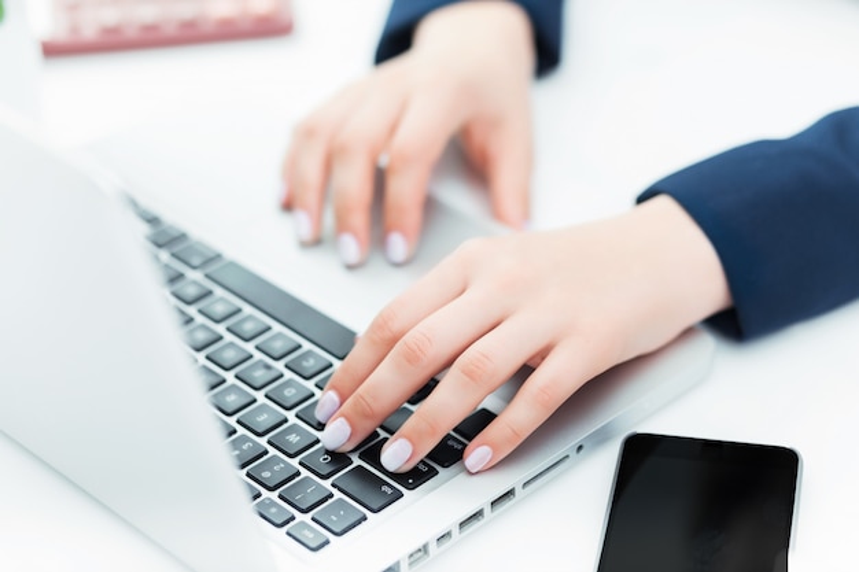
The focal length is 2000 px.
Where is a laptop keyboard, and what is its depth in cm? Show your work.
Pixel: (283, 395)
Opposite edges: (132, 203), (376, 513)
Apparent size = √((376 − 132)² + (513 − 203)²) = 395 px
True size ≈ 17.4 cm
Depth = focal length × true size / apparent size = 2000 × 17.4 / 395 = 88.1 cm
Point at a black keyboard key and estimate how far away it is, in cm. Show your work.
Pixel: (284, 309)
Opposite edges: (216, 268), (351, 347)
Apparent size = √((351 − 216)² + (347 − 268)²) = 156 px
True size ≈ 7.3 cm
Depth = focal length × true size / apparent size = 2000 × 7.3 / 156 = 93.6 cm
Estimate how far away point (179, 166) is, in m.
1.037
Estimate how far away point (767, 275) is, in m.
0.928
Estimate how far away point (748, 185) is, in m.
0.949
